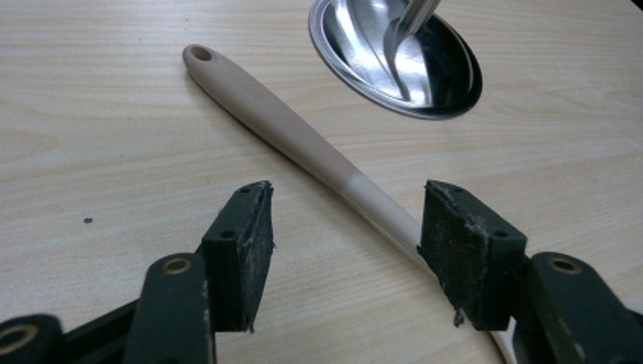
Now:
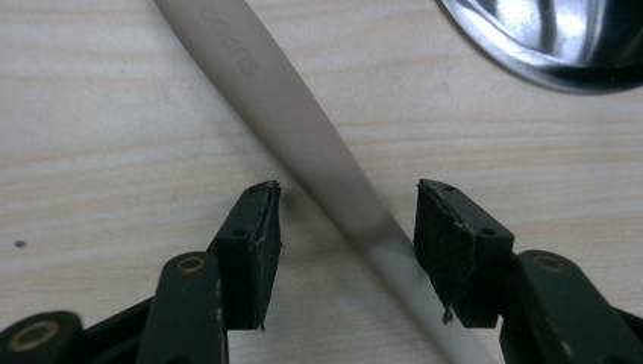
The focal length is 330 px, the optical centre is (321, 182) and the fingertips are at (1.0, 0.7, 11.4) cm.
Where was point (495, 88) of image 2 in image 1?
[387, 118]
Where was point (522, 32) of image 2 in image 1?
[391, 92]
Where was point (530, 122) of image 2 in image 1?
[411, 132]
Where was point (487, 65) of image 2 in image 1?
[379, 108]
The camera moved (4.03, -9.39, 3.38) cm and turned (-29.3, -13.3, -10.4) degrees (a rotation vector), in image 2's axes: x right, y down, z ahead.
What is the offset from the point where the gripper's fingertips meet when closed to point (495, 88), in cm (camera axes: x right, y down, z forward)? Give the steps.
Match in image 1: (387, 118)
Lens distortion: small
With the camera's turn undone = (387, 118) rotated by (29.3, 13.3, 10.4) degrees = (542, -87)
Shift in y = -87 - 88 = -175 px
Pixels from centre = -87 - 182 = -269 px
Depth = (focal length · move down - pixels from centre · move ahead) / shift = (330 · (-9.39) - (-269) · 3.38) / (-175) = (-3098.7 - (-909.22)) / (-175) = -2189.48 / (-175) = 12.5 cm
Right of the camera = (x - centre x) · depth / focal length = (495 - 321) · 12.5 / 330 = 6.6 cm
Down from the camera = (y - centre y) · depth / focal length = (88 - 182) · 12.5 / 330 = -3.6 cm
Offset = (right, down, depth) - fingertips = (6.6, -3.6, 12.5) - (1.0, 0.7, 11.4) = (5.6, -4.3, 1.1) cm
Between the fingers? no
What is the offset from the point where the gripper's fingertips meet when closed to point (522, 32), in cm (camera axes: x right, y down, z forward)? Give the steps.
Match in image 1: (391, 92)
Lens distortion: small
With the camera's turn undone = (391, 92) rotated by (29.3, 13.3, 10.4) degrees = (565, -135)
Shift in y = -135 - 32 = -167 px
Pixels from centre = -135 - 182 = -317 px
Depth = (focal length · move down - pixels from centre · move ahead) / shift = (330 · (-9.39) - (-317) · 3.38) / (-167) = (-3098.7 - (-1071.46)) / (-167) = -2027.24 / (-167) = 12.1 cm
Right of the camera = (x - centre x) · depth / focal length = (522 - 321) · 12.1 / 330 = 7.4 cm
Down from the camera = (y - centre y) · depth / focal length = (32 - 182) · 12.1 / 330 = -5.5 cm
Offset = (right, down, depth) - fingertips = (7.4, -5.5, 12.1) - (1.0, 0.7, 11.4) = (6.4, -6.2, 0.7) cm
Between the fingers? no
